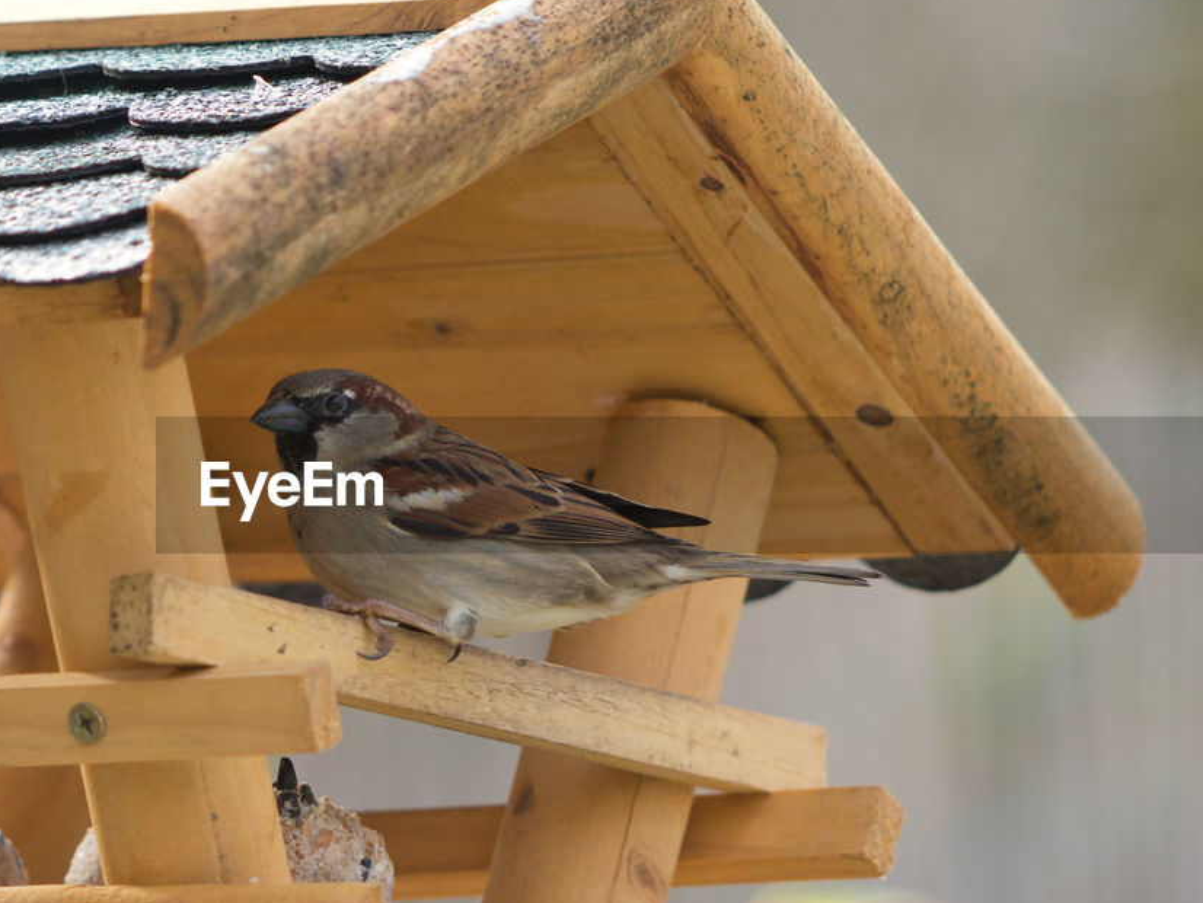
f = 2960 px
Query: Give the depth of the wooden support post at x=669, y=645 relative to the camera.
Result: Approximately 29.3 inches.
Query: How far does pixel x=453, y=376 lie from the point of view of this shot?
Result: About 29.3 inches.
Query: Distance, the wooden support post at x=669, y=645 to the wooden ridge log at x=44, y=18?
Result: roughly 8.7 inches
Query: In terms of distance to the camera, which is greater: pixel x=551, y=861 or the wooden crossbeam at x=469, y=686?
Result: Pixel x=551, y=861, it's more distant.
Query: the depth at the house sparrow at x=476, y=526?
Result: I'd say 24.9 inches.
